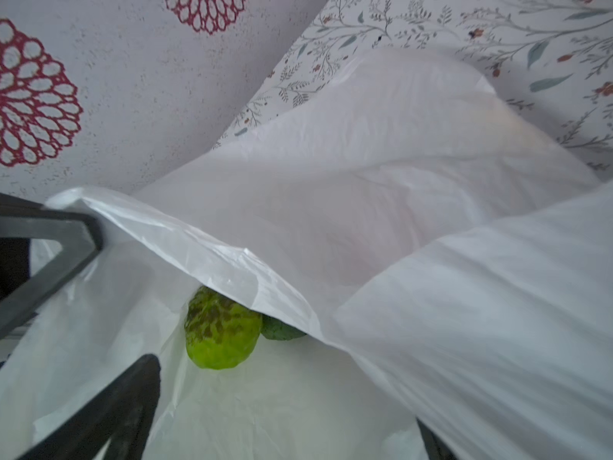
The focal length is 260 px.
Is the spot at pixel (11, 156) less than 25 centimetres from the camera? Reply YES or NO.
NO

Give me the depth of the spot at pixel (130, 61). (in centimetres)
41 centimetres

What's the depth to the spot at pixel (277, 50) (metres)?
0.55 metres

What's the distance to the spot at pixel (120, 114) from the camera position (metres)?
0.44 metres

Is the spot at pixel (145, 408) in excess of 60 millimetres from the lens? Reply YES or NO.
YES

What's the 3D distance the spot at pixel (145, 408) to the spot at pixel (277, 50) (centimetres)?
64 centimetres

